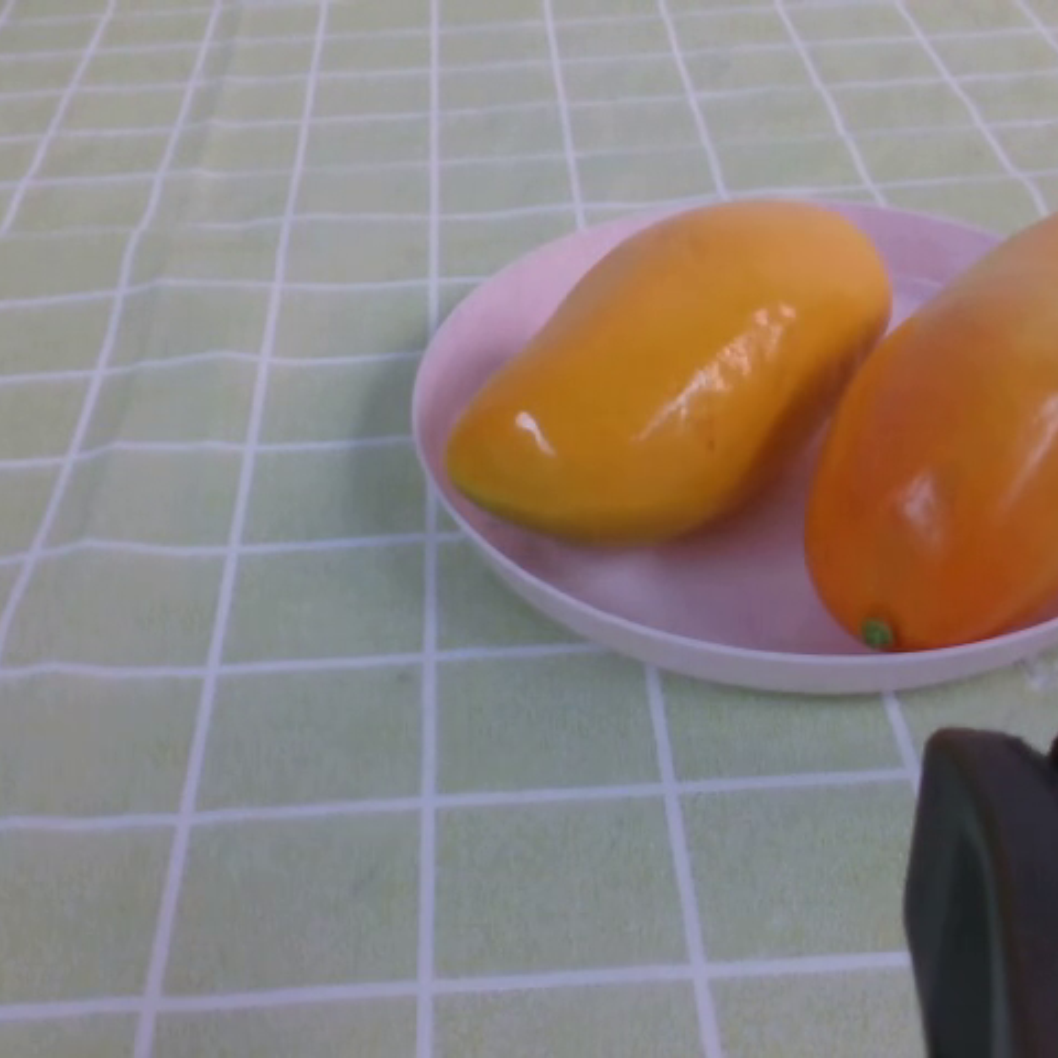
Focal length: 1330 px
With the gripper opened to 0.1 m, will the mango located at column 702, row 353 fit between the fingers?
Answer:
yes
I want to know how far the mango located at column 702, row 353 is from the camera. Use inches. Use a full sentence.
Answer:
The mango located at column 702, row 353 lies at roughly 10.9 in from the camera.
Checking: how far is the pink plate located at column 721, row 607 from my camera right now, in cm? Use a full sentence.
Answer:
Relative to the camera, the pink plate located at column 721, row 607 sits at a depth of 28.9 cm.
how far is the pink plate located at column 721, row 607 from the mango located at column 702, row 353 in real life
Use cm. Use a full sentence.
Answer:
The distance from the mango located at column 702, row 353 to the pink plate located at column 721, row 607 is 5.5 cm.
